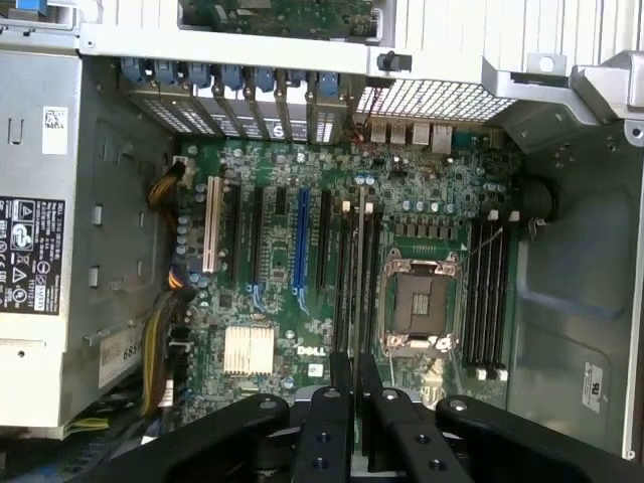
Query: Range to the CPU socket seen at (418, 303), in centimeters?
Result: Approximately 37.2 cm.
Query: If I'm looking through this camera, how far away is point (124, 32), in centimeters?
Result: About 21.3 cm from the camera.
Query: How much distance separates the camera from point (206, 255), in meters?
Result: Roughly 0.354 m.
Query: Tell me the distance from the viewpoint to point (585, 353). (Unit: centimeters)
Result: Close to 28.1 cm.
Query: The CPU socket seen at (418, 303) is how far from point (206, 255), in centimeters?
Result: 19.9 cm
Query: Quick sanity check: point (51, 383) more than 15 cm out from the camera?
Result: Yes
